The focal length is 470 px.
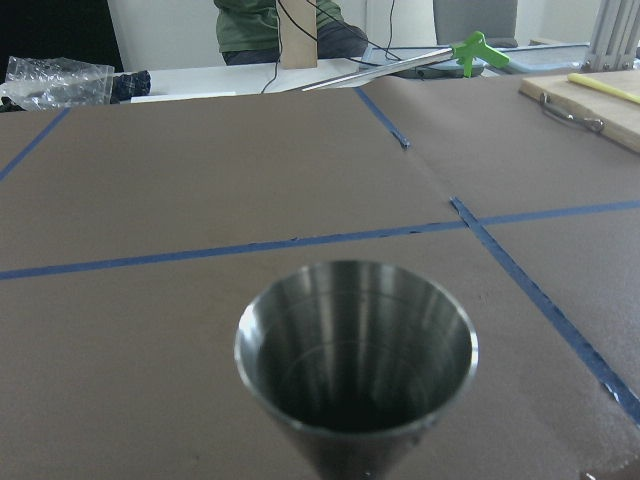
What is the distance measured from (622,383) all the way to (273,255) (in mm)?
221

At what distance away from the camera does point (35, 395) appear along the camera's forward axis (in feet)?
0.786

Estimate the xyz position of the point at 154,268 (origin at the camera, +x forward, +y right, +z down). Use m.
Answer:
(0.326, -0.116, 0.018)

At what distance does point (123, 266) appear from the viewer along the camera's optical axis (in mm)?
329

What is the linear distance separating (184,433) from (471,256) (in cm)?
21.1

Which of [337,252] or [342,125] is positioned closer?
[337,252]

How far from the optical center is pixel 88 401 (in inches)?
9.27

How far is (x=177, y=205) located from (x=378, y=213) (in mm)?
173

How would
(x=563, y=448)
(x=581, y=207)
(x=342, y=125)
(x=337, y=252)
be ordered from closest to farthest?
(x=563, y=448)
(x=337, y=252)
(x=581, y=207)
(x=342, y=125)

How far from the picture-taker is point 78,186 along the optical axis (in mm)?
441

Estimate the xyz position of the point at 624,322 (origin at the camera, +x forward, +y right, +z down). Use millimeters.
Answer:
(264, 173, 46)

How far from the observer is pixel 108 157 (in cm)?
49.4

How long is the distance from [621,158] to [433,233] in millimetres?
253

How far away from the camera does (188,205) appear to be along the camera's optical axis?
40.2 centimetres

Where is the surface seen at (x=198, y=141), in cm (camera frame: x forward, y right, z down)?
(52.2, -13.7, -11.4)

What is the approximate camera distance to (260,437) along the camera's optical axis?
21.6 cm

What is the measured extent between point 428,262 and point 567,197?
0.161m

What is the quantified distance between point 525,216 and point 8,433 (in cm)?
35.8

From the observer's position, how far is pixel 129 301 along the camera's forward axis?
296mm

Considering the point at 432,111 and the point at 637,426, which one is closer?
the point at 637,426

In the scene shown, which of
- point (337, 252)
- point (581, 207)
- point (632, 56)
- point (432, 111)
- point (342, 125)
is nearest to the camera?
point (337, 252)

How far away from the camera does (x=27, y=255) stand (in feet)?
1.135

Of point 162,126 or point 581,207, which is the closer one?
point 581,207
